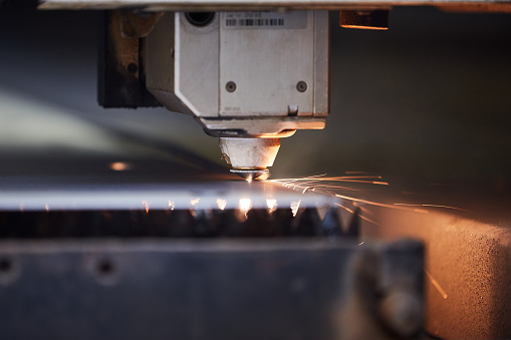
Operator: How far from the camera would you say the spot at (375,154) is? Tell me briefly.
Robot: 41.3 in or so.
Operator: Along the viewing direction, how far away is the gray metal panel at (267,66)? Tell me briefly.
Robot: Roughly 27.2 in from the viewpoint.
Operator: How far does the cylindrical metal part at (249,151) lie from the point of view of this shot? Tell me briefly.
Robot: About 29.5 in.
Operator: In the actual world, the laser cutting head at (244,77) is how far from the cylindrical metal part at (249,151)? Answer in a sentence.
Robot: My estimate is 3.1 in.
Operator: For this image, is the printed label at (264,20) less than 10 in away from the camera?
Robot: No
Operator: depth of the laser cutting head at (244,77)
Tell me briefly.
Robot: Looks like 27.2 in.
